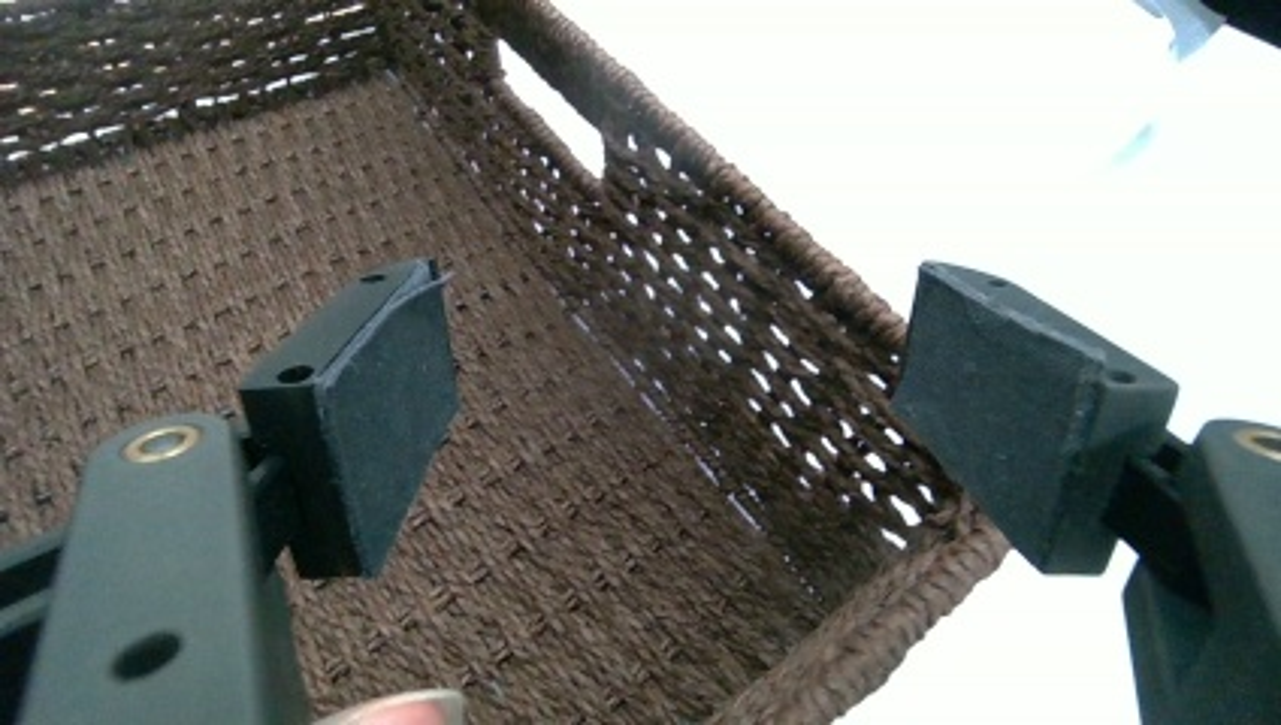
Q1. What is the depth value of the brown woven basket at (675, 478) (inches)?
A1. 9.5

